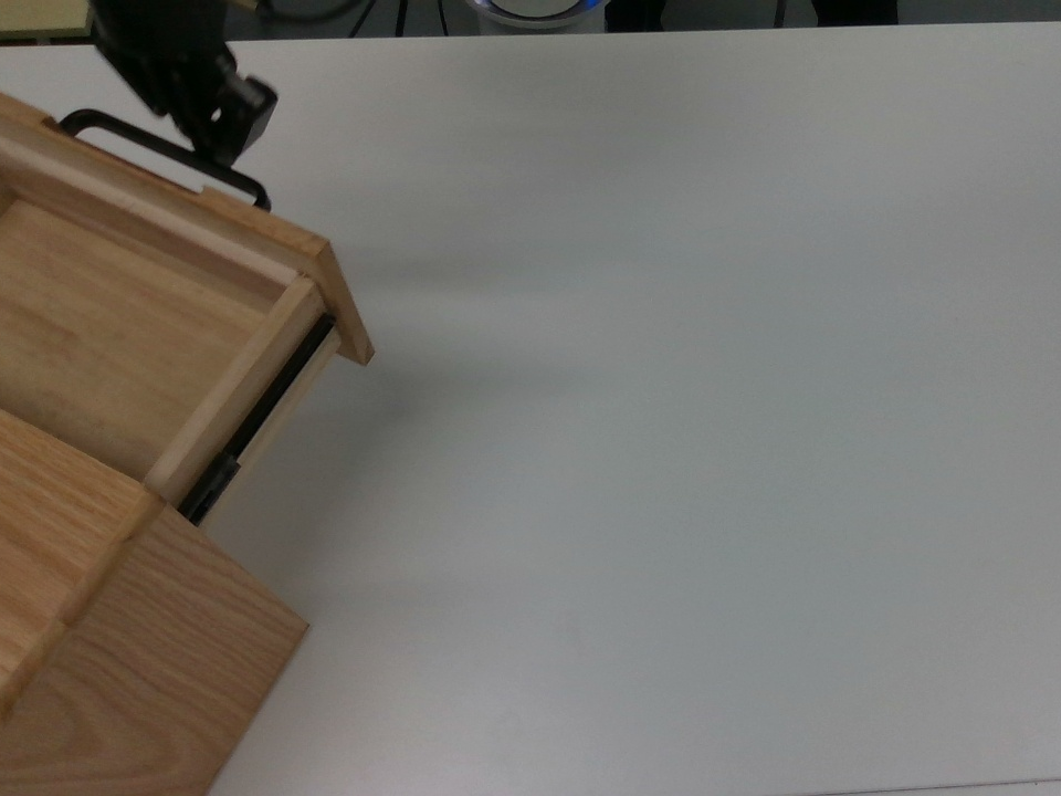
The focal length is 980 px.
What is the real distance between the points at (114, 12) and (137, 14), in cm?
1.2
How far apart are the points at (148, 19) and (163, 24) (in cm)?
0.8
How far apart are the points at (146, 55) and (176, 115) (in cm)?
8.5
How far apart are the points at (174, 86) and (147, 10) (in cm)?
6.9
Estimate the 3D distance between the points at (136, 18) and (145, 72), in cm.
6.9
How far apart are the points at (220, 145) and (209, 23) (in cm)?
9.3
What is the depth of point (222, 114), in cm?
66.5
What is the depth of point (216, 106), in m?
0.65
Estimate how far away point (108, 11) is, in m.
0.55
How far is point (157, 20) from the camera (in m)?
0.56
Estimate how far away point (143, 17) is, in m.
0.55
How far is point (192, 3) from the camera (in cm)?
56.3
